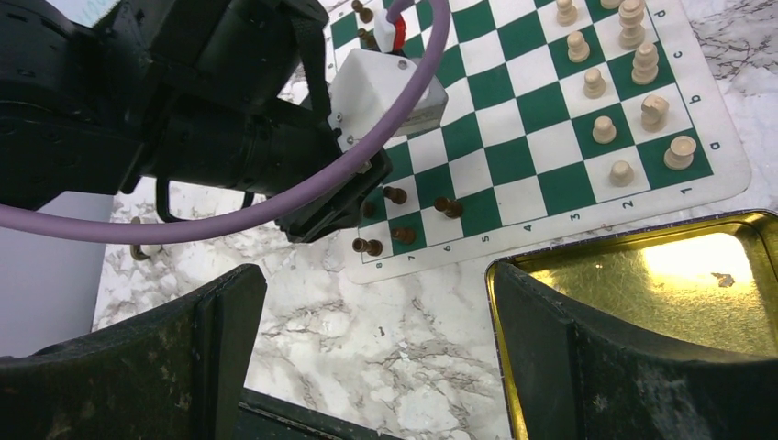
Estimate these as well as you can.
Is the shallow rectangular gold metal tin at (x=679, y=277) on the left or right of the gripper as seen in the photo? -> Right
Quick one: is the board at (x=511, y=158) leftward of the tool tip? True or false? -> False
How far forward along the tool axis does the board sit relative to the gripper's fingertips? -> 18.4 centimeters
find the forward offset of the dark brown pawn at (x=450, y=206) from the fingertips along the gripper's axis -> 15.1 centimeters
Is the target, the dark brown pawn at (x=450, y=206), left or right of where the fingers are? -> Right
